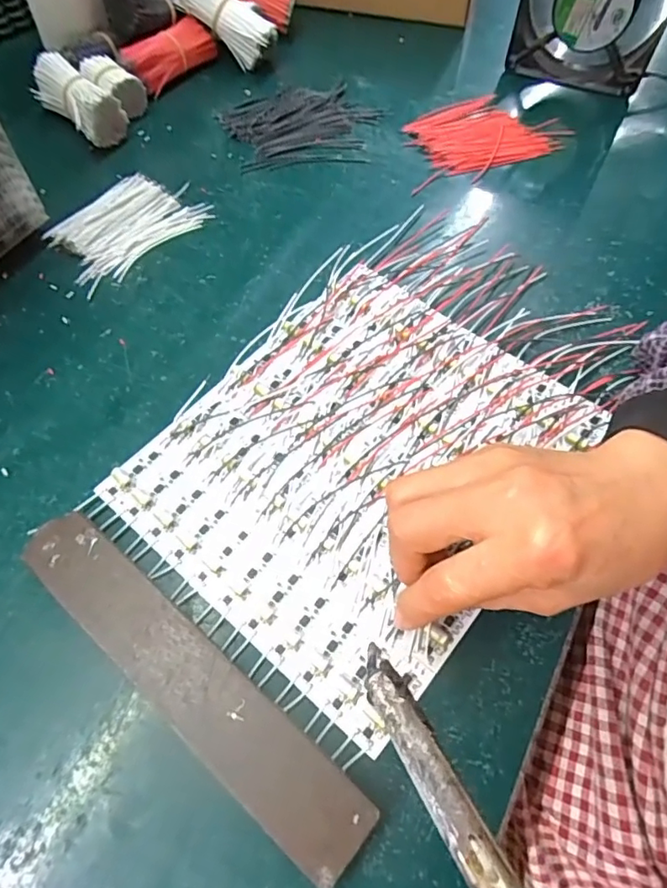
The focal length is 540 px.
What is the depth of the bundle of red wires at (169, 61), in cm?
48.6
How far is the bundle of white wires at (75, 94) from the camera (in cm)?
44.8
